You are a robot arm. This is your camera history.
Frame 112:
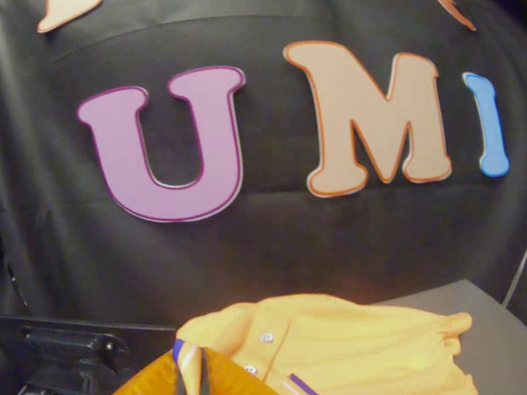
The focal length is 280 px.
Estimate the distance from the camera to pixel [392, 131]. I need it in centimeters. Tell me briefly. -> Looks like 46.2 cm.
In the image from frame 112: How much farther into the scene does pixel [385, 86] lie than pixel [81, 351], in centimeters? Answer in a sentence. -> My estimate is 18.2 cm.
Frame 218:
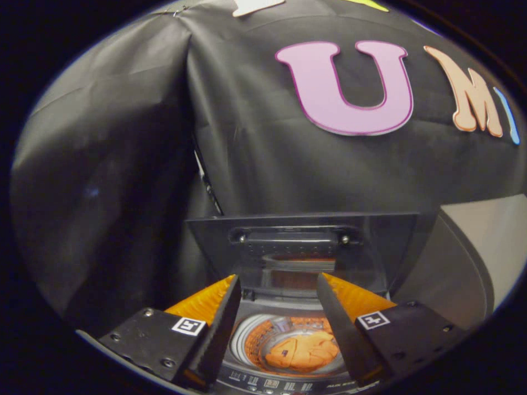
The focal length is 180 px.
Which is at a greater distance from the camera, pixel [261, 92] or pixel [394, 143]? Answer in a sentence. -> The more distant is pixel [261, 92].
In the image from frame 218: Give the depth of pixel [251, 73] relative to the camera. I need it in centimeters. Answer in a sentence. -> Pixel [251, 73] sits about 34.6 cm away.
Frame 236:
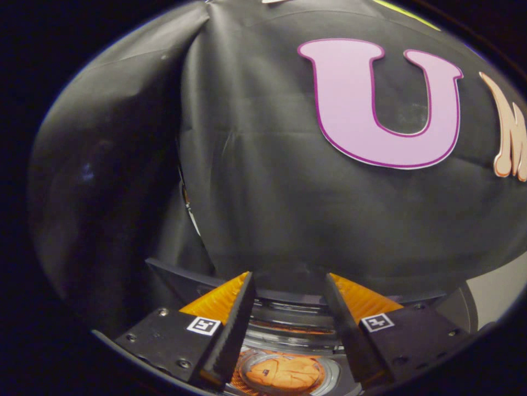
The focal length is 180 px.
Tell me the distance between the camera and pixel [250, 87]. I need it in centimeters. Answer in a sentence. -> Its depth is about 25.8 cm.
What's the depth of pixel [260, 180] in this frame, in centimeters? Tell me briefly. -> About 30.8 cm from the camera.
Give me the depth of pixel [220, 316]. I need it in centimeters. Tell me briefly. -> Roughly 7.4 cm from the viewpoint.
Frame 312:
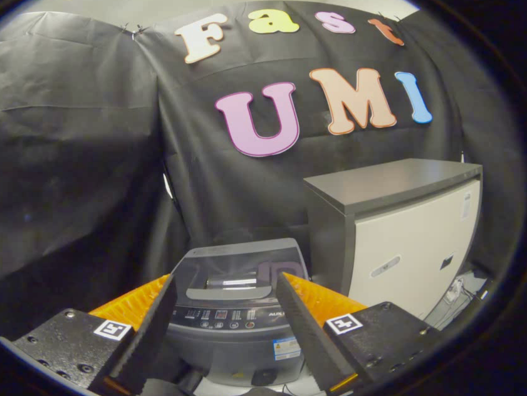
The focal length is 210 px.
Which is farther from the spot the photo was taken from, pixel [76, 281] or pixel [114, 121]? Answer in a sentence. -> The farther one is pixel [114, 121].
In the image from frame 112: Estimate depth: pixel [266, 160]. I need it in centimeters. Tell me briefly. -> Depth: 47.2 cm.
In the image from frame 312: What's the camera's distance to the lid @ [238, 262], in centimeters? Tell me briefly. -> 45.8 cm, roughly.
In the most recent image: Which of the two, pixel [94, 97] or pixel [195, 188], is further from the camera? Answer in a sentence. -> Pixel [195, 188] is further away.
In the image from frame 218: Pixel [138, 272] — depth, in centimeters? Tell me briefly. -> Somewhere near 27.6 cm.
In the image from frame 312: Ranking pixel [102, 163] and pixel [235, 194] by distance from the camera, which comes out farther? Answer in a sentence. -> I'd go with pixel [235, 194].
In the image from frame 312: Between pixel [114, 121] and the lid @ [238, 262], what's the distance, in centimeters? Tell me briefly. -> 50.5 cm
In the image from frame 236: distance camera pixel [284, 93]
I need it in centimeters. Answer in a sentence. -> I'd estimate 24.2 cm.
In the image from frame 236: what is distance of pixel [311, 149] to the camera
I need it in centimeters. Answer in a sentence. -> I'd say 26.1 cm.
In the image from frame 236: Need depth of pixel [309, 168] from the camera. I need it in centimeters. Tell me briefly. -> Close to 27.0 cm.
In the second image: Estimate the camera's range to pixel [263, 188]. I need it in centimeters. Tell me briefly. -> Around 46.9 cm.
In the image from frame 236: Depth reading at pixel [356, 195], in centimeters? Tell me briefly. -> About 25.4 cm from the camera.
